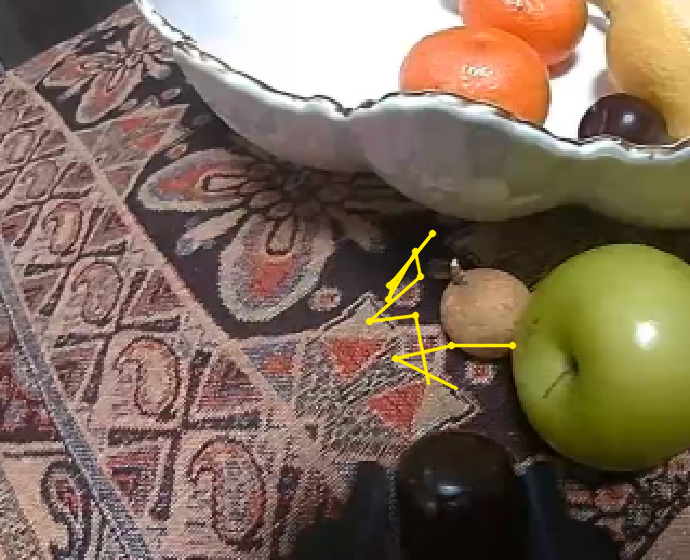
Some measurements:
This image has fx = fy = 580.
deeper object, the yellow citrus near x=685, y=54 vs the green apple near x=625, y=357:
the yellow citrus
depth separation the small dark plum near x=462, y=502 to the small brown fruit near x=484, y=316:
0.03 metres
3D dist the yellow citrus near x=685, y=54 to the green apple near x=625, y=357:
0.10 metres
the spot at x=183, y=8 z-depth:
0.17 metres
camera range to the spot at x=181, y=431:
0.14 metres
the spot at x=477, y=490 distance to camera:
0.10 metres
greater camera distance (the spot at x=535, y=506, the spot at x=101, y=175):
the spot at x=101, y=175
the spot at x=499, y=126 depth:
0.09 metres
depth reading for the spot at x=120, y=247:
0.18 metres
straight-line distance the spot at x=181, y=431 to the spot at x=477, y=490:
0.08 metres
